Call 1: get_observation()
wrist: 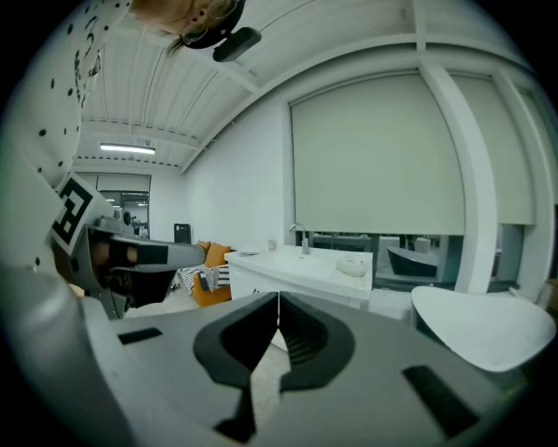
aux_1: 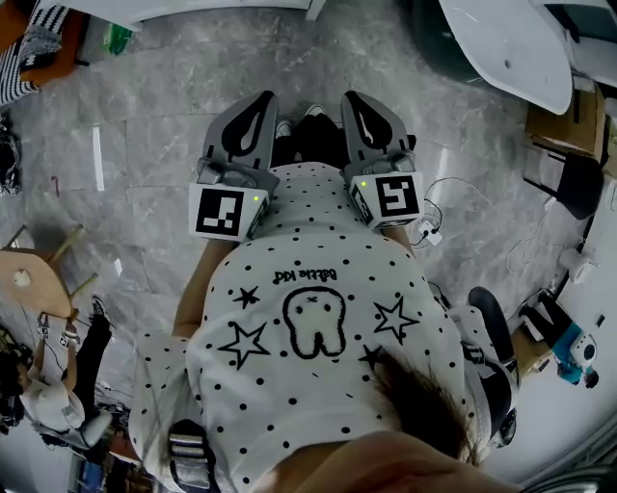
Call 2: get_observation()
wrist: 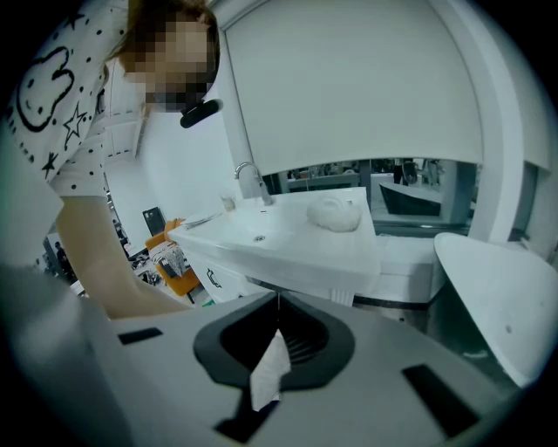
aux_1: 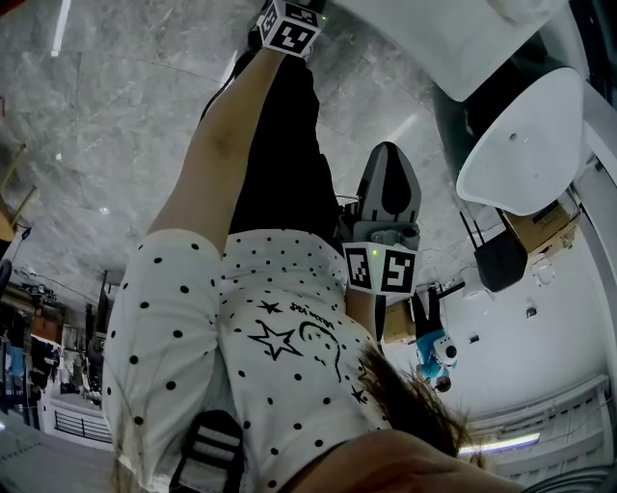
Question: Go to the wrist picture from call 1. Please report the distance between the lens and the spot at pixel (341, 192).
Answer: 0.718 meters

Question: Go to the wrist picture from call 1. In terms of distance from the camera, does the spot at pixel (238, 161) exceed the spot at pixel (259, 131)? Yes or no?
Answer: Yes

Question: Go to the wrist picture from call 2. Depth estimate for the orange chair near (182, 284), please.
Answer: 0.911 meters

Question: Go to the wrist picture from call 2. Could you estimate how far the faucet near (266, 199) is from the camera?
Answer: 0.692 meters

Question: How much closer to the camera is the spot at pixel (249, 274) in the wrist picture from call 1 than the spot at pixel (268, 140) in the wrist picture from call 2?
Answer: 0.131 meters

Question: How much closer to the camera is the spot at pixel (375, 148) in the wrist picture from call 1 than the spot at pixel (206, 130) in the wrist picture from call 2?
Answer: 0.210 meters

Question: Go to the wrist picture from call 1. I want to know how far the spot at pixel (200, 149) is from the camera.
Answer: 1.434 meters

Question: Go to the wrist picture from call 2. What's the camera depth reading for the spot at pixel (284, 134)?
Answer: 0.712 meters

